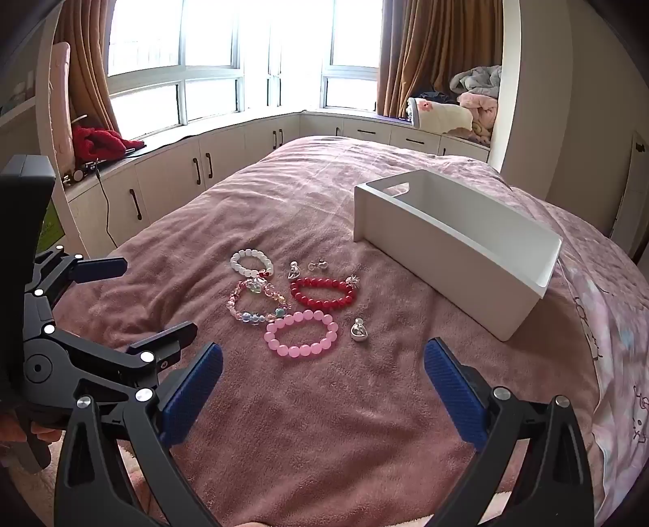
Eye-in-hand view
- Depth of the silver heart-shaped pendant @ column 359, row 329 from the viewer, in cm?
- About 27.2 cm.
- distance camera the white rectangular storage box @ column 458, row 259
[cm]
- About 25.8 cm.
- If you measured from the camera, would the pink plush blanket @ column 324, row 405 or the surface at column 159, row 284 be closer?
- The pink plush blanket @ column 324, row 405.
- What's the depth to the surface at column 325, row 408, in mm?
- About 203 mm.
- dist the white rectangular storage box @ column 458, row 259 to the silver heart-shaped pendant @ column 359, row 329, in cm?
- About 14.0 cm.
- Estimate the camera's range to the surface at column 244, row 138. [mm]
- About 1200 mm.
